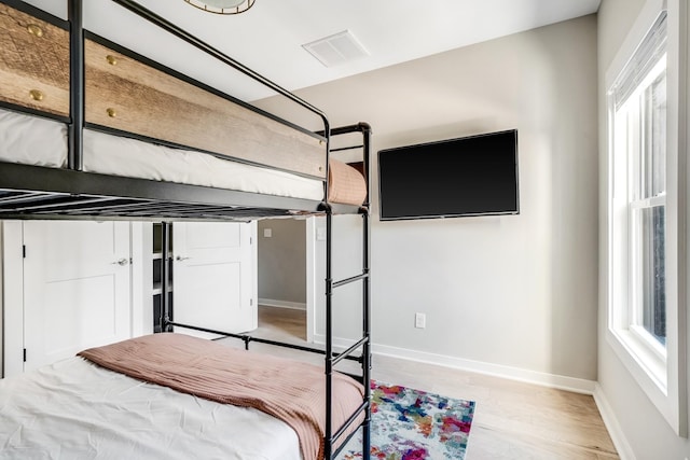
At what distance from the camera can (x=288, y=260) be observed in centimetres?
516

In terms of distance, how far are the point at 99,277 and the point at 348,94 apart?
2663 millimetres

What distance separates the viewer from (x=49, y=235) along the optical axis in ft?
8.05

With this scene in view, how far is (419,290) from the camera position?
290cm

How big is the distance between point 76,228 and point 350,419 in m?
2.52

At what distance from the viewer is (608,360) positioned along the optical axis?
6.73ft

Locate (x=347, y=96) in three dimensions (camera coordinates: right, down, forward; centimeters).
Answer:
(3, -127, 323)

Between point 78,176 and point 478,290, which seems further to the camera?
point 478,290

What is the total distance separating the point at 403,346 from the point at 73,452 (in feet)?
7.89

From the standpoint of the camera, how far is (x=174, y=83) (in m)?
0.82

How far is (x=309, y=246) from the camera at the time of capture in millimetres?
3406

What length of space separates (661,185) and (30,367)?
12.7ft

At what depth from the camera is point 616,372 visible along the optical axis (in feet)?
6.19

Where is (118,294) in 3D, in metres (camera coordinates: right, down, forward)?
(-1.91, 0.54, 2.87)

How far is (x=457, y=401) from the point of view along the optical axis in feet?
7.32

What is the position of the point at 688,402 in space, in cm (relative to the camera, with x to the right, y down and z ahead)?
(104, 52, 103)

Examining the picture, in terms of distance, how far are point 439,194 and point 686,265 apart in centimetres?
173

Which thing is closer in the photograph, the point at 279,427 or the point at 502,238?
the point at 279,427

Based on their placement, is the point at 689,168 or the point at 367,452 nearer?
the point at 689,168

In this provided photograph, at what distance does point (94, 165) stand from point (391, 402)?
7.02 feet

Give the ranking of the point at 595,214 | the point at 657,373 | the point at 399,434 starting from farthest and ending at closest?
the point at 595,214
the point at 399,434
the point at 657,373

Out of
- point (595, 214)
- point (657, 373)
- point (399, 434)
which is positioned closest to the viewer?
point (657, 373)

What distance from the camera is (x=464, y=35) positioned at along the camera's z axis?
2568 mm
